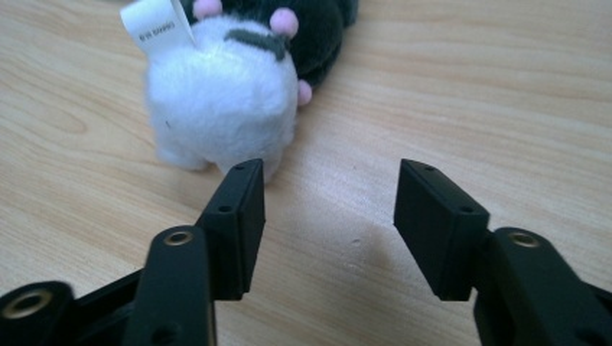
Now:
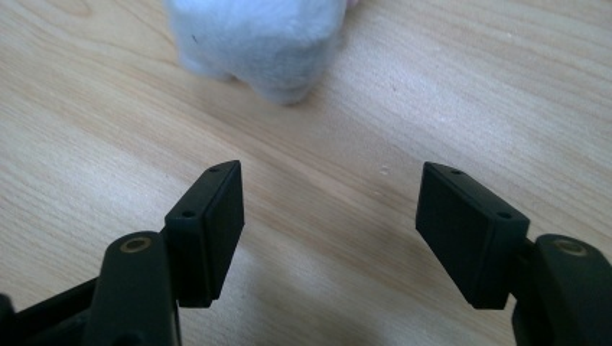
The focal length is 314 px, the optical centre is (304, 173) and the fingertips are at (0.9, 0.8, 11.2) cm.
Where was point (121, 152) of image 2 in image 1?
[92, 247]
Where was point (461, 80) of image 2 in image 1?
[412, 155]
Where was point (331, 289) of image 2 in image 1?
out of view
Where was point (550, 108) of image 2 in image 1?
[497, 171]
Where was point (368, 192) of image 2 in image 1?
[342, 264]
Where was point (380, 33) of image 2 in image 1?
[335, 126]
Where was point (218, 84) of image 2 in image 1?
[193, 176]
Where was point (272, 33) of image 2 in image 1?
[232, 110]
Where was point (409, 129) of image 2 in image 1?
[373, 200]
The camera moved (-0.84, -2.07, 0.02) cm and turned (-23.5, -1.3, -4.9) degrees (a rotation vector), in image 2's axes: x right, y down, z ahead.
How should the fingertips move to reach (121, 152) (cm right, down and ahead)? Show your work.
Match in image 1: (92, 247)
Lens distortion: small
Corrected for the turn = (92, 247) rotated by (23.5, 1.3, 4.9) degrees = (102, 98)
Disparity in y = 98 - 152 = -54 px
Pixels from centre = 98 - 173 = -75 px
Depth = (focal length * move down - pixels from centre * move ahead) / disparity = (314 * (-2.07) - (-75) * 0.02) / (-54) = (-649.98 - (-1.5)) / (-54) = -648.48 / (-54) = 12.0 cm
Right of the camera = (x - centre x) * depth / focal length = (121 - 304) * 12.0 / 314 = -7.0 cm
Down from the camera = (y - centre y) * depth / focal length = (152 - 173) * 12.0 / 314 = -0.8 cm
From the fingertips = (right, down, depth) - fingertips = (-7.0, -0.8, 12.0) - (0.9, 0.8, 11.2) = (-7.9, -1.6, 0.8) cm
Between the fingers? no
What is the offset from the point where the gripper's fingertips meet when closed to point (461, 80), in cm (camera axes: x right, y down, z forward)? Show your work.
Match in image 1: (412, 155)
Lens distortion: small
Corrected for the turn = (412, 155) rotated by (23.5, 1.3, 4.9) degrees = (440, 25)
Disparity in y = 25 - 80 = -55 px
Pixels from centre = 25 - 173 = -148 px
Depth = (focal length * move down - pixels from centre * move ahead) / disparity = (314 * (-2.07) - (-148) * 0.02) / (-55) = (-649.98 - (-2.96)) / (-55) = -647.02 / (-55) = 11.8 cm
Right of the camera = (x - centre x) * depth / focal length = (461 - 304) * 11.8 / 314 = 5.9 cm
Down from the camera = (y - centre y) * depth / focal length = (80 - 173) * 11.8 / 314 = -3.5 cm
From the fingertips = (right, down, depth) - fingertips = (5.9, -3.5, 11.8) - (0.9, 0.8, 11.2) = (5.0, -4.3, 0.6) cm
Between the fingers? no
